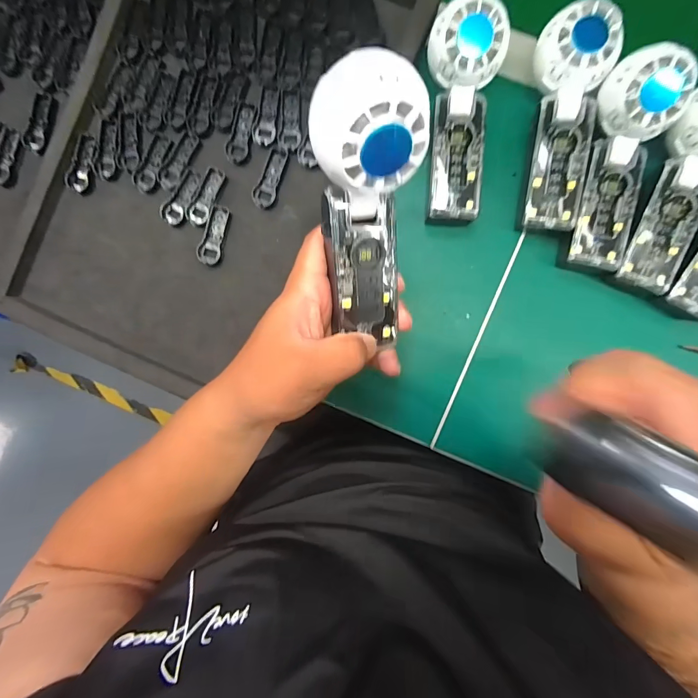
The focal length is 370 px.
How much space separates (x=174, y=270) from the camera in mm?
356

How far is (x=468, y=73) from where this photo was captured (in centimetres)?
30.4

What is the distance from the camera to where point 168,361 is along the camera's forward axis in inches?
14.66

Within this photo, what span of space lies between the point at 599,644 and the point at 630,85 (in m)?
0.39

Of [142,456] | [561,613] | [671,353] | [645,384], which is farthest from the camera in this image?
[671,353]

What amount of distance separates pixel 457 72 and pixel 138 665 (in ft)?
1.48

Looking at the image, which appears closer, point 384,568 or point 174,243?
point 384,568

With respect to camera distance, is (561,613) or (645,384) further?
(561,613)

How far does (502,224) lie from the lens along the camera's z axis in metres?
0.35

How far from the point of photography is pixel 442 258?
1.165 feet

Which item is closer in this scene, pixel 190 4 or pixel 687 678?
pixel 687 678

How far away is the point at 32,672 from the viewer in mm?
193

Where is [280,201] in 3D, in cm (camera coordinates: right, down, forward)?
(-6.5, -13.9, 34.9)

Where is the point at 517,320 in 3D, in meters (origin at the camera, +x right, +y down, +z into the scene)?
(0.160, -0.027, 0.352)

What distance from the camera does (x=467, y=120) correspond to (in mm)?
322

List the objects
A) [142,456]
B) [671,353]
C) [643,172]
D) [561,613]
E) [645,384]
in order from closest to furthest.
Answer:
[645,384] < [561,613] < [142,456] < [643,172] < [671,353]

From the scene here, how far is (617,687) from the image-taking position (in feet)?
0.66

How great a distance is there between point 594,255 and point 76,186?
47.9 cm

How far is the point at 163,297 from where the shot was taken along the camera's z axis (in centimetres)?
35.9

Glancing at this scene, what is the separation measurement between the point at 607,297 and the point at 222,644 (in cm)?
40.2

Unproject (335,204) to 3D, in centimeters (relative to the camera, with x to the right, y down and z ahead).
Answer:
(-0.8, -8.7, 22.4)

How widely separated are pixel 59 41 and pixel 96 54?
0.04 metres

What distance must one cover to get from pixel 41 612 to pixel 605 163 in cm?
53.7
